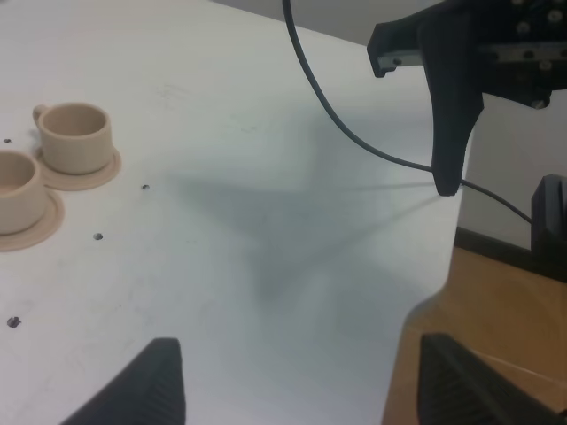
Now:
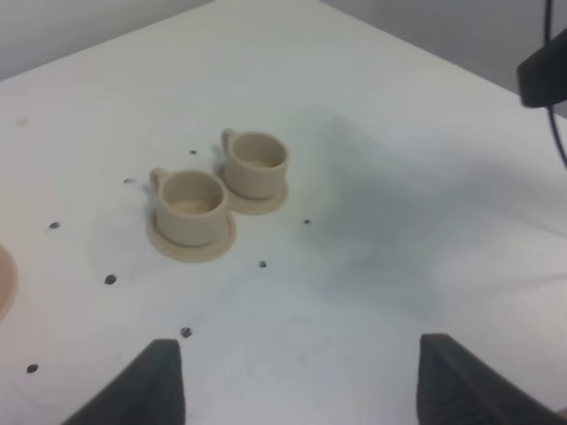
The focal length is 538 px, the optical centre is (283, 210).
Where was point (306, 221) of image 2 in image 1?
[145, 187]
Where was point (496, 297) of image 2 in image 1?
[346, 219]
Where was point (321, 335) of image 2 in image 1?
[171, 292]
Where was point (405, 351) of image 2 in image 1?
[262, 288]
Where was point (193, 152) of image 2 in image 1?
[8, 141]
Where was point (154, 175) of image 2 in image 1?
out of view
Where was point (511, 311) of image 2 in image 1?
[362, 229]
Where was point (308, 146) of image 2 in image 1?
[140, 115]
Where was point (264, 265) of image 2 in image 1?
[100, 236]
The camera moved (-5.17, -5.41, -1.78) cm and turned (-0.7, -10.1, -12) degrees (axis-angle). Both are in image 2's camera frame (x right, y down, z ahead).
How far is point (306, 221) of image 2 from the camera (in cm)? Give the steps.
Match in image 1: (145, 187)
Lens distortion: small
Without the rotation = (145, 187) rotated by (0.7, 10.1, 12) degrees = (250, 163)
Shift in y = 163 − 221 = -58 px
Pixels from centre = 163 − 210 = -47 px
Depth = (focal length × move down − pixels from centre × move ahead) / shift = (538 × (-5.41) − (-47) × (-1.78)) / (-58) = (-2910.58 − 83.66) / (-58) = -2994.24 / (-58) = 51.6 cm
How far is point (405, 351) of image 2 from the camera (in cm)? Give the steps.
Match in image 1: (262, 288)
Lens distortion: small
Without the rotation = (262, 288) rotated by (0.7, 10.1, 12) degrees = (341, 286)
Shift in y = 286 − 351 = -65 px
Pixels from centre = 286 − 210 = 76 px
Depth = (focal length × move down − pixels from centre × move ahead) / shift = (538 × (-5.41) − 76 × (-1.78)) / (-65) = (-2910.58 − (-135.28)) / (-65) = -2775.3 / (-65) = 42.7 cm
